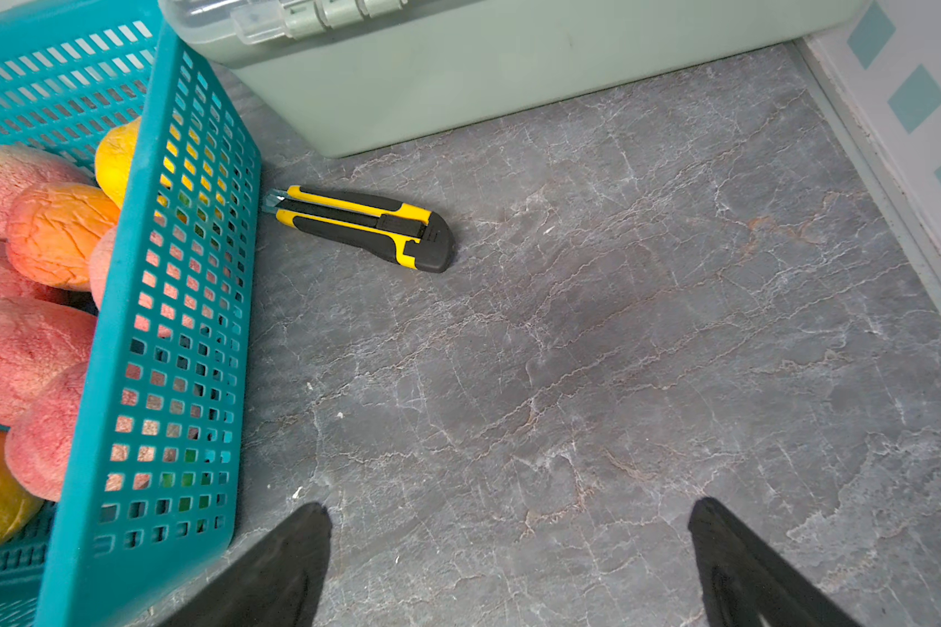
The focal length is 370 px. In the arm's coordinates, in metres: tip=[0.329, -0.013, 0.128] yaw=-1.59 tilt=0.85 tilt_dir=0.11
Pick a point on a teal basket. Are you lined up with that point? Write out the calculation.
Teal basket: at (85, 63)
Where the gripper would land if lowered vertically: (541, 505)
Offset right in the picture ~ -0.296 m
Offset up in the picture ~ 0.256 m
Picture right, in the arm's axes = (cos(yaw), sin(yaw)) = (cos(-1.59), sin(-1.59)) = (-0.019, -1.000)
Picture up, in the arm's axes = (-sin(yaw), cos(yaw)) = (1.000, -0.019)
Move = offset right * picture right + offset up * picture up = -0.296 * (-0.019, -1.000) + 0.256 * (1.000, -0.019) = (0.262, 0.291) m
Target = tip + move = (0.329, -0.013) + (0.262, 0.291) = (0.591, 0.278) m
Distance to move = sqrt(0.262**2 + 0.291**2) = 0.392 m
Lined up (within 0.02 m)? 0.392 >= 0.02, so no
